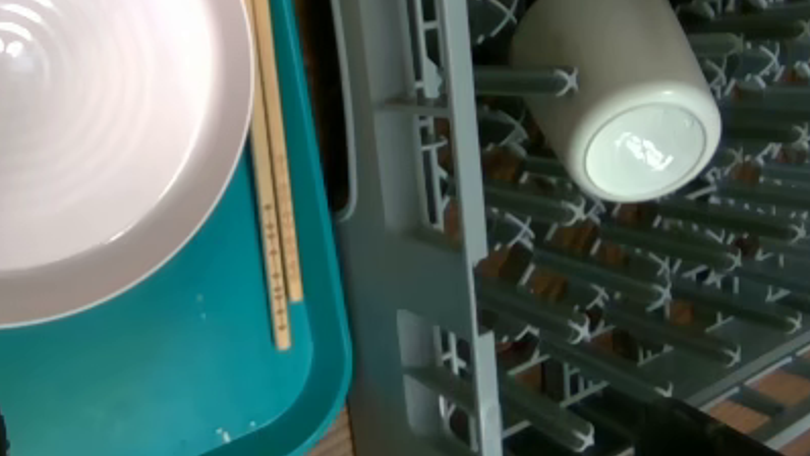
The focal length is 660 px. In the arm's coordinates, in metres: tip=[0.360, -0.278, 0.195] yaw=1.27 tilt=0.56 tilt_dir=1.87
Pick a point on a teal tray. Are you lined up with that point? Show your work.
Teal tray: pixel (159, 404)
Spot straight below the gripper: (98, 206)
Gap right in the image ~ 0.024 m
Gap up in the image ~ -0.093 m
Image right, in the arm's axes = (cos(yaw), sin(yaw)) = (cos(1.27), sin(1.27)) = (0.296, 0.955)
Image up, in the arm's axes = (-sin(yaw), cos(yaw)) = (-0.955, 0.296)
Move = gap right * image right + gap up * image up = 0.024 * (0.296, 0.955) + (-0.093) * (-0.955, 0.296) = (0.096, -0.005) m
New position = tip + move = (0.360, -0.278) + (0.096, -0.005) = (0.456, -0.283) m
Distance to move = sqrt(0.096**2 + (-0.005)**2) = 0.096 m
Lined up (within 0.02 m)? 0.096 >= 0.02, so no
